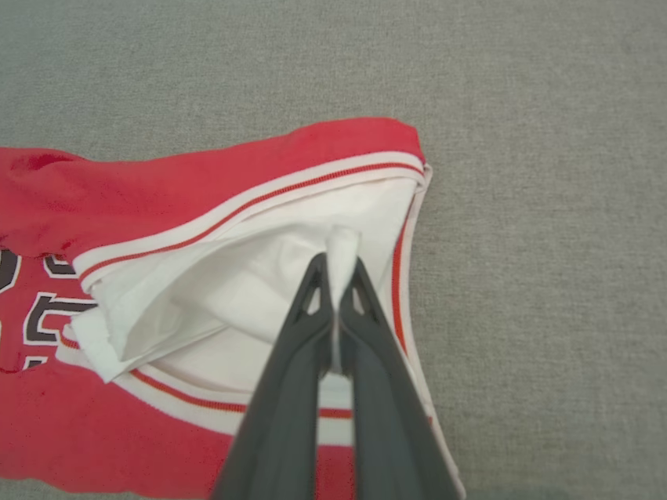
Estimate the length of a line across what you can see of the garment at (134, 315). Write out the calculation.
Actual size ≈ 14.6 cm
Opposite edges: (123, 162), (148, 495)
Apparent size = √((148 − 123)² + (495 − 162)²) = 334 px
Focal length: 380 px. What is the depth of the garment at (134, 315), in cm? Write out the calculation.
Depth = focal length × actual size ÷ apparent size = 380 × 14.6 ÷ 334 = 16.6 cm
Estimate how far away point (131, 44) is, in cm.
25.5
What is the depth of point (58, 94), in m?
0.245
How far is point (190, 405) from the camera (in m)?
0.146
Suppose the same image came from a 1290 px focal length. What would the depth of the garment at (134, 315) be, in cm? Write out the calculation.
Depth = focal length × actual size ÷ apparent size = 1290 × 14.6 ÷ 334 = 56.4 cm
